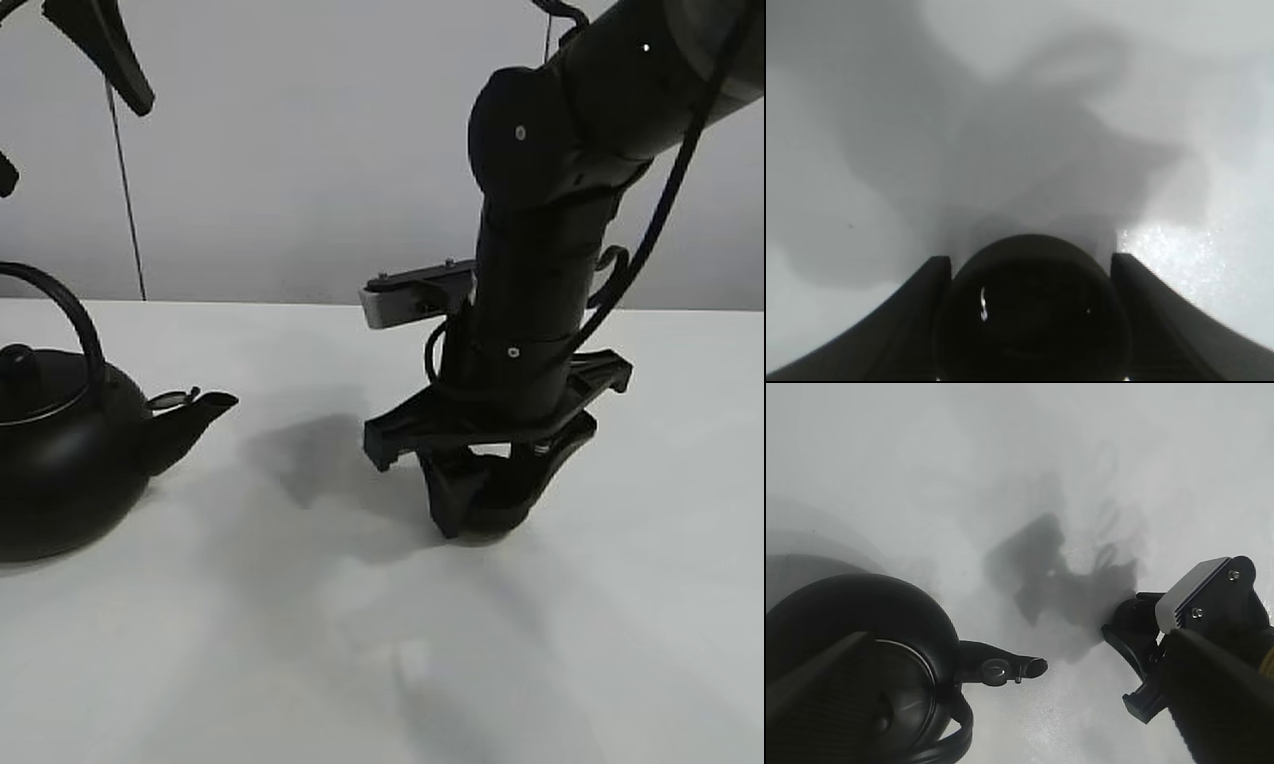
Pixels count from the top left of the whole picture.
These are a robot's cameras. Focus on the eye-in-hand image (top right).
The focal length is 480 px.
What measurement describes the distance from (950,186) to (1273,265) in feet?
0.390

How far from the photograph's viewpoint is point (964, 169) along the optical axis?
16.7 centimetres

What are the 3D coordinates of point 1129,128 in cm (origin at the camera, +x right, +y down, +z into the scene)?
(3.8, -2.2, 16.5)

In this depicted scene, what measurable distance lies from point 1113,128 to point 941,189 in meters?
0.064

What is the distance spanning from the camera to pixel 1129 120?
0.165 meters

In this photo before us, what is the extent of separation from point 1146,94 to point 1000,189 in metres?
0.060

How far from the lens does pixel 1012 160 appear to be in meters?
0.167

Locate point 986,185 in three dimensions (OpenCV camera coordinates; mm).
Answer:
(-11, -3, 168)

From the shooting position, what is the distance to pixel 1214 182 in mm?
169

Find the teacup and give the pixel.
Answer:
(1032,314)

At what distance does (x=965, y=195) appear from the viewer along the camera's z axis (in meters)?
0.169

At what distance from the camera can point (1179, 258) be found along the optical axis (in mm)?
173

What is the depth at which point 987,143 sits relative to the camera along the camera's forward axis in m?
0.166

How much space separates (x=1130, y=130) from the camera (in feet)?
0.543

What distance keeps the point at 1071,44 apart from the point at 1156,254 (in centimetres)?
8.0
